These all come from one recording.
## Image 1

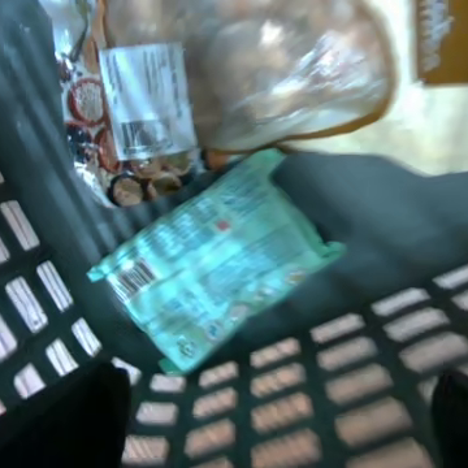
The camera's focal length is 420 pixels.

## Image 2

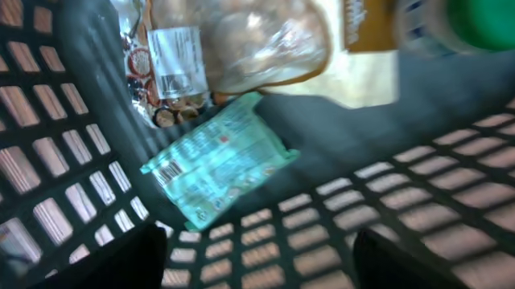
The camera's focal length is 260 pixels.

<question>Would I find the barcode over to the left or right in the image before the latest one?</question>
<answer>Left.</answer>
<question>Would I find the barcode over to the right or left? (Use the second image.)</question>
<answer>Left.</answer>
